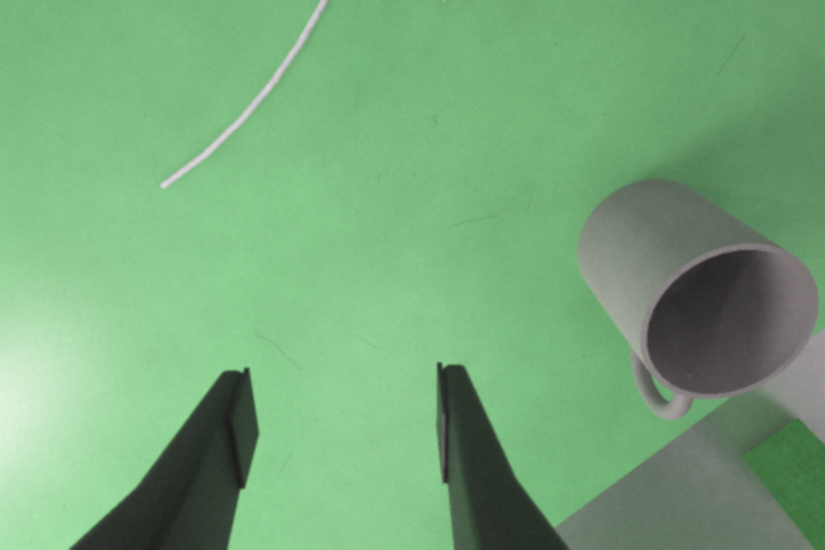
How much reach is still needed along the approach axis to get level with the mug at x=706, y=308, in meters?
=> Roughly 0.22 m.
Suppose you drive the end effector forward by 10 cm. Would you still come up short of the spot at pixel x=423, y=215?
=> yes
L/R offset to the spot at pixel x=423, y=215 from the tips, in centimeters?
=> Approximately 3 cm to the right.
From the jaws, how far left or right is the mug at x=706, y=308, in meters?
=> Something like 0.19 m to the right.
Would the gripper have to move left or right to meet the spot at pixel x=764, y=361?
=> The spot at pixel x=764, y=361? right.
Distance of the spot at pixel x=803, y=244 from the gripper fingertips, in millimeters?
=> About 376 mm straight-line.
